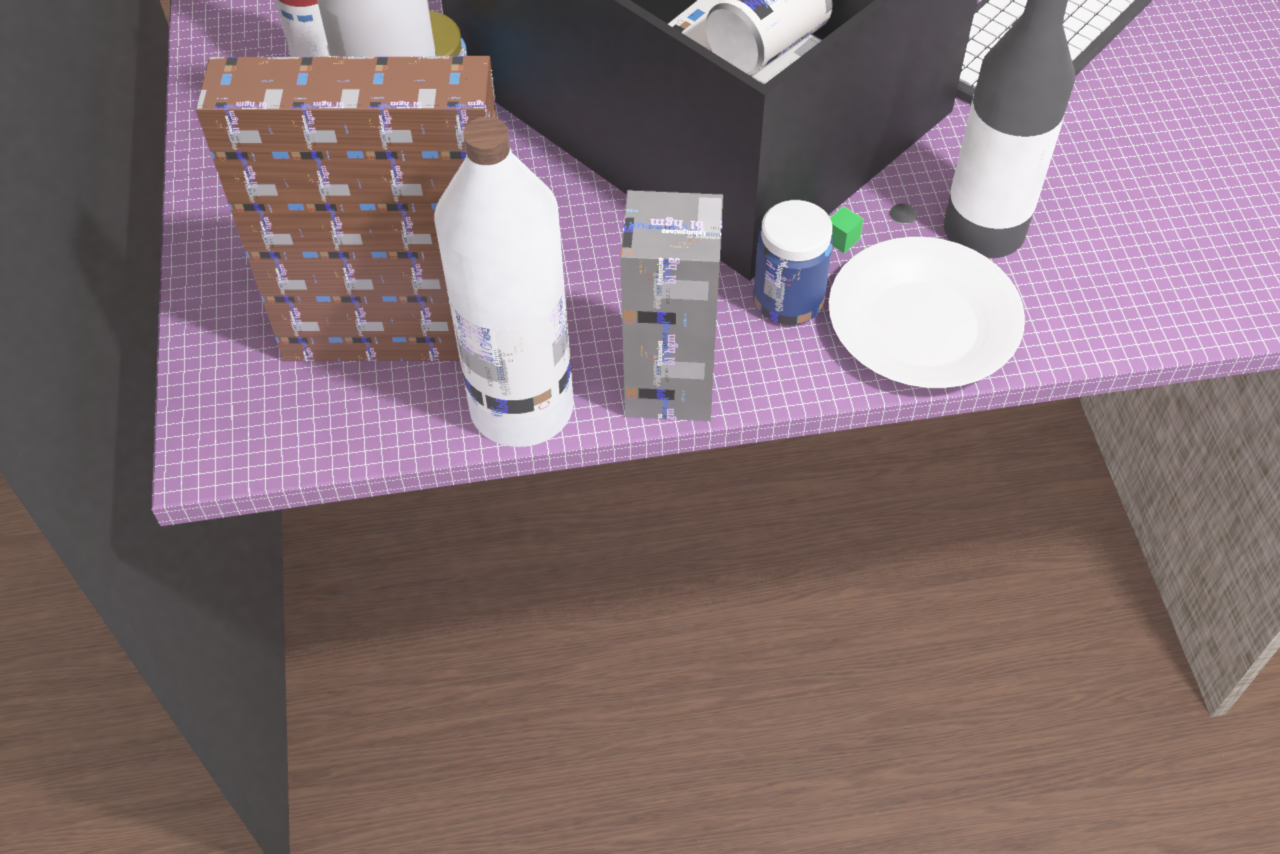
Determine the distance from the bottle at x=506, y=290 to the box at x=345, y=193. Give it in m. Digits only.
0.153

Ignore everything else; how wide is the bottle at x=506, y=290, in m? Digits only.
0.084

